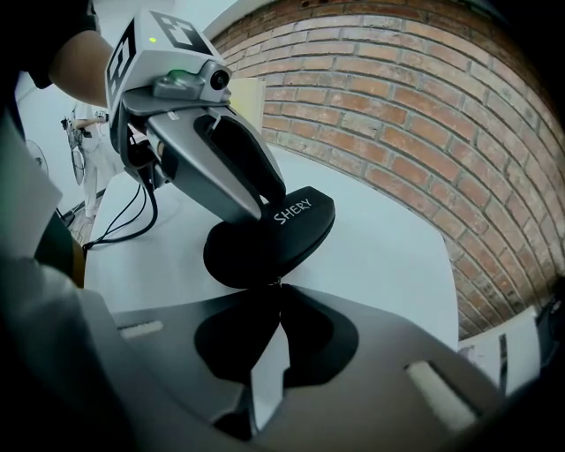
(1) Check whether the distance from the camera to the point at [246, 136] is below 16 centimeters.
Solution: Yes
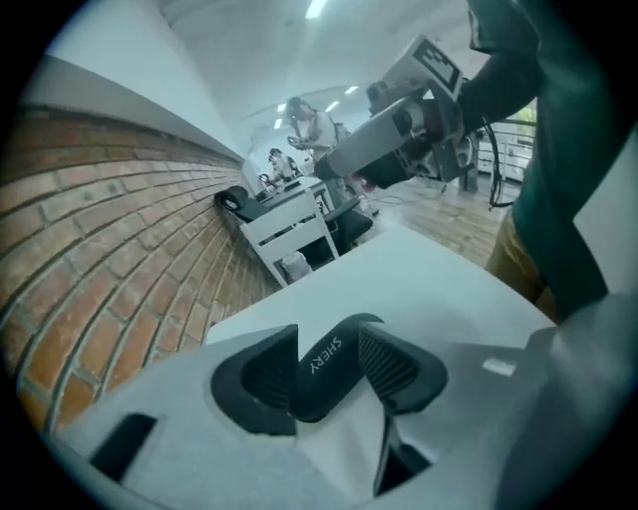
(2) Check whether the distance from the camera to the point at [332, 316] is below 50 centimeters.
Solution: Yes
